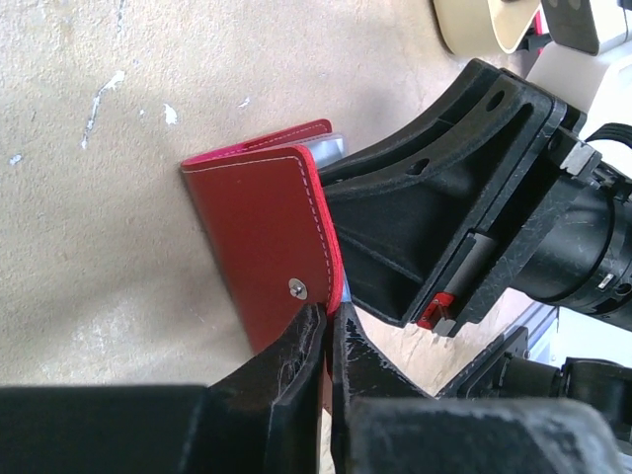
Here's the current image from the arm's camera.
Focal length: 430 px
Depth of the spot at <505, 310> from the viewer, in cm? 50 cm.
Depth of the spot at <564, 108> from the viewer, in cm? 13 cm.
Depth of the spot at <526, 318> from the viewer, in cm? 57 cm.
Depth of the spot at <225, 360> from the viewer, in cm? 20 cm.
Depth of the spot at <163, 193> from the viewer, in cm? 17 cm.
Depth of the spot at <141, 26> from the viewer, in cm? 16 cm.
